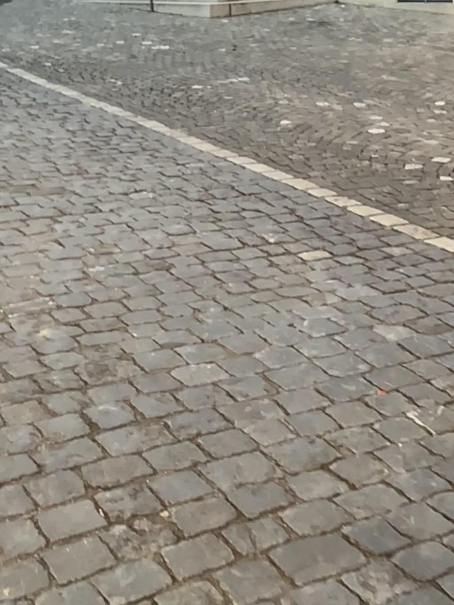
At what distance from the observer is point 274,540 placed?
233 cm

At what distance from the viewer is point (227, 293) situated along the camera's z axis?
3.80 m

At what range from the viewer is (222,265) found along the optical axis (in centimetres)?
410

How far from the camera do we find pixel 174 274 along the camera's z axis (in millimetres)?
3972

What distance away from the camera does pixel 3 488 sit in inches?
97.0

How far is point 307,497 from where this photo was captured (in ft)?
8.20

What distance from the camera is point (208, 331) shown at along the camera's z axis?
3.45 metres

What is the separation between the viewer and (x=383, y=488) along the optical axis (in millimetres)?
2563

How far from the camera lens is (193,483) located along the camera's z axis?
99.8 inches

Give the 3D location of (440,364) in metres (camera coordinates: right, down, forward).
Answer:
(0.68, 0.20, 3.29)
